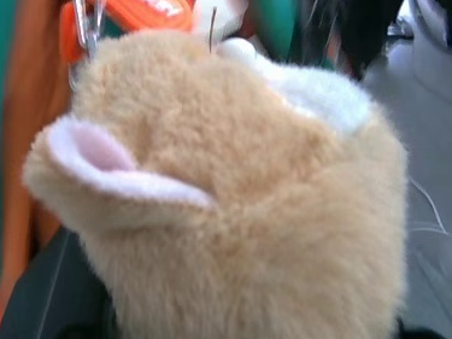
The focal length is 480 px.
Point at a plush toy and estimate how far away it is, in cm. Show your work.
Position in the image: (228, 183)
Endpoints: (80, 235), (404, 235)
Span in the image = 404 - 80 = 324 px
Physical span: about 4.3 cm
Distance = focal length * physical span / span in the image = 480 * 4.3 / 324 = 6.4 cm
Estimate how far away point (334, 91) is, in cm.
6.9
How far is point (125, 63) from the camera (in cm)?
7.1
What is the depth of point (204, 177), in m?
0.061
